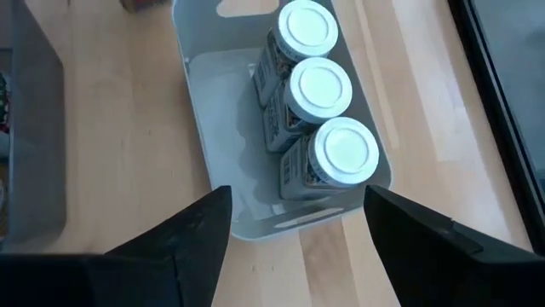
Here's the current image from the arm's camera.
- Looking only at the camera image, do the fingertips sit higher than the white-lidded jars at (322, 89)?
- No.
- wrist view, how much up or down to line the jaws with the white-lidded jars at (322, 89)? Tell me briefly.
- Approximately 3.1 cm up.
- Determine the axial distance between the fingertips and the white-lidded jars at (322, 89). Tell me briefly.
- About 9.1 cm along the axis.
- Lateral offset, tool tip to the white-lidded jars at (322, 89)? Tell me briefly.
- Roughly 2.2 cm to the right for the white-lidded jars at (322, 89).
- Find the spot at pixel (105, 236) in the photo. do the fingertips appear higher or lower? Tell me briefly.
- The fingertips are higher in the photo.
